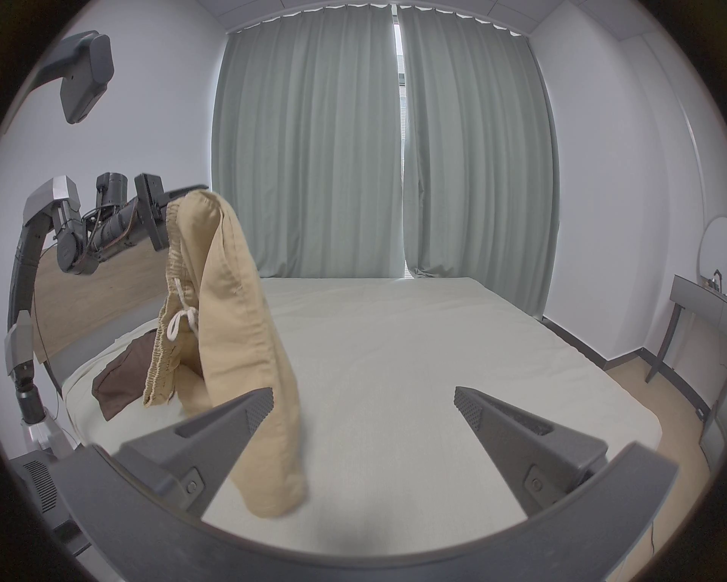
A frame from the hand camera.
Estimate depth: pixel 397,427.
A. 0.51 meters
B. 0.34 meters
B. 0.34 meters

Camera-to-pixel 408,143 range?
A. 1.14 meters
B. 0.79 meters
C. 0.55 meters
A. 1.14 meters

Which sits in front relative to the camera, pixel 313,137 or pixel 275,199?
A. pixel 275,199
B. pixel 313,137
B. pixel 313,137

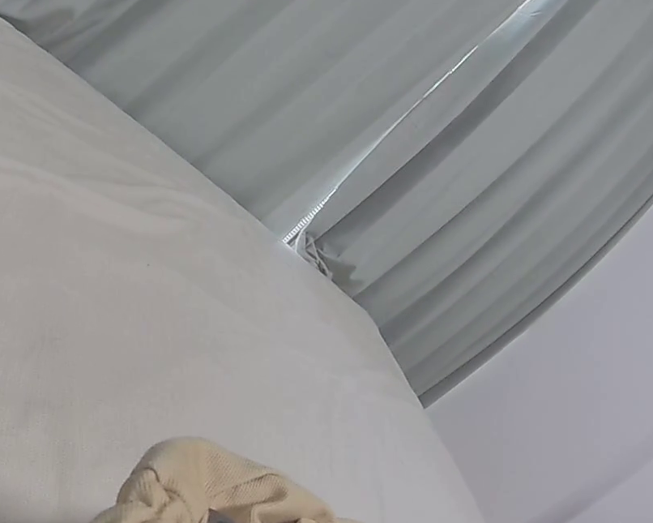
Estimate depth: pixel 473,107.
A. 2.93 meters
B. 1.39 meters
B. 1.39 meters

Camera-to-pixel 17,396 range?
A. 0.13 meters
B. 0.29 meters
C. 0.44 meters
D. 0.19 meters
D. 0.19 meters

Which sits in front relative to the camera, pixel 87,279 or pixel 426,42?
A. pixel 87,279
B. pixel 426,42
A. pixel 87,279

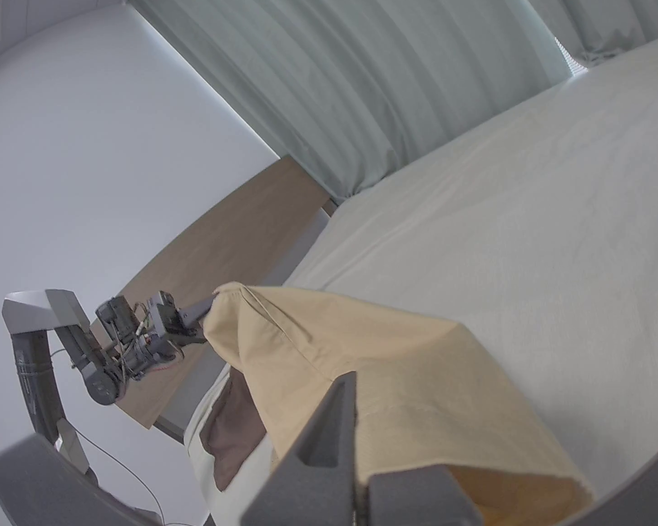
Estimate depth: pixel 533,217.
A. 0.58 meters
B. 0.28 meters
C. 2.49 meters
D. 1.21 meters
B. 0.28 meters

Camera-to-pixel 359,34 range?
A. 0.76 meters
B. 0.46 meters
A. 0.76 meters

Which sits in front relative to the camera, pixel 302,152 or pixel 475,89?
A. pixel 302,152
B. pixel 475,89
B. pixel 475,89

